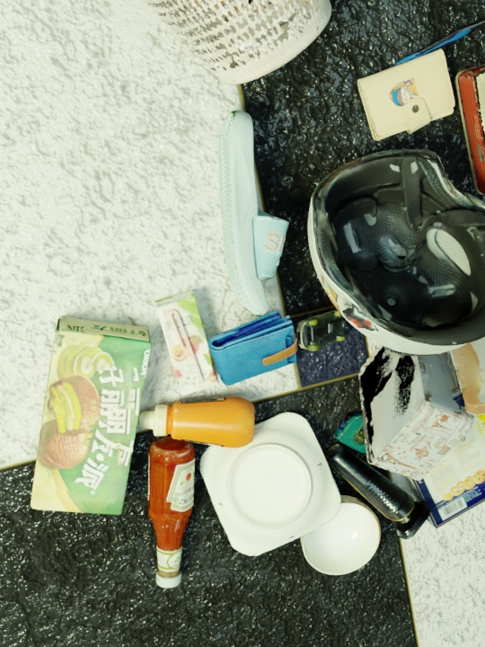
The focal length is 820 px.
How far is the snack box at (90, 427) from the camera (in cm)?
103.1
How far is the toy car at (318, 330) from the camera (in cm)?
107.1
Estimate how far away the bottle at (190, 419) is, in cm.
107.1
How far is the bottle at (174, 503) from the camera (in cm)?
109.6
